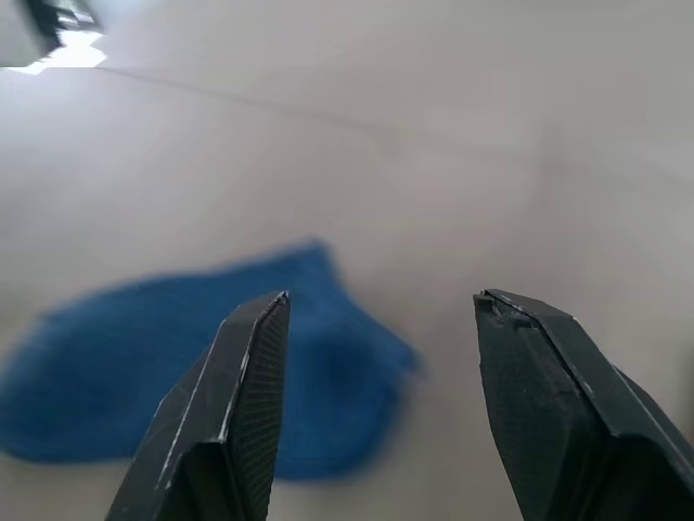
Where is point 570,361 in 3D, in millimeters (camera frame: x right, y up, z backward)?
(36, -16, -66)

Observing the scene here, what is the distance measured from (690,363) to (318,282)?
12.9 centimetres

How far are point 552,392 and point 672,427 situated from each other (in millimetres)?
15

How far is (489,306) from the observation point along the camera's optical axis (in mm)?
93

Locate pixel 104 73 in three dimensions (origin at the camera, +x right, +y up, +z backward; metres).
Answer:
(-0.246, 0.195, -0.440)

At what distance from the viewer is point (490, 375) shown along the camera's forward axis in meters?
0.09

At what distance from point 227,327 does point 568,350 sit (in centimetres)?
5.7

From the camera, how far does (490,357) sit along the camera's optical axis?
89 mm

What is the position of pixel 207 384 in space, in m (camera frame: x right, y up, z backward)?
(-0.020, -0.019, -0.065)

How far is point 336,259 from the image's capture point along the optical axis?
7.45 inches

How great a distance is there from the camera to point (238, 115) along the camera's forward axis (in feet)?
1.01

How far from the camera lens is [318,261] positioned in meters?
0.19

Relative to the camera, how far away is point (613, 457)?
57 millimetres

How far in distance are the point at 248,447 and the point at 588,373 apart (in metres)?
0.05

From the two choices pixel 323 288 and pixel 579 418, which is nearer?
pixel 579 418

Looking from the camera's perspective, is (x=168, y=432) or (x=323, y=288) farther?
(x=323, y=288)

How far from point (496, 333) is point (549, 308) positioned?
11mm

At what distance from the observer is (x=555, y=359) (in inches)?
2.65

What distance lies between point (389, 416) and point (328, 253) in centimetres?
8.7

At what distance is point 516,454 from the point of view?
7.3cm
